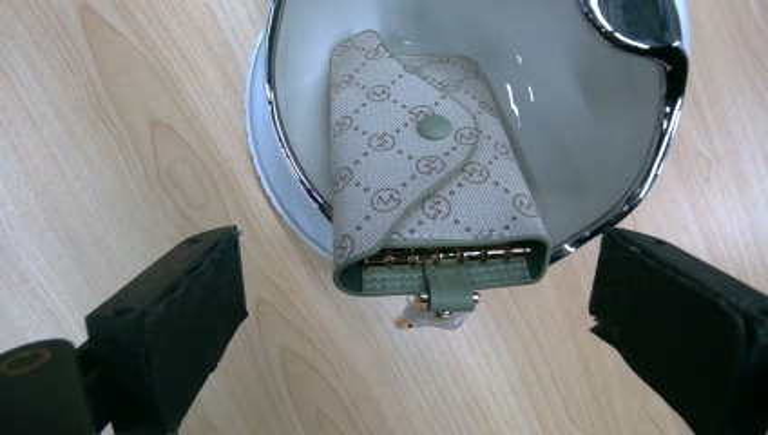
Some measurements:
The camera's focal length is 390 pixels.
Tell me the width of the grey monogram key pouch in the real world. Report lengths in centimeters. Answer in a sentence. The real width of the grey monogram key pouch is roughly 5.9 cm.
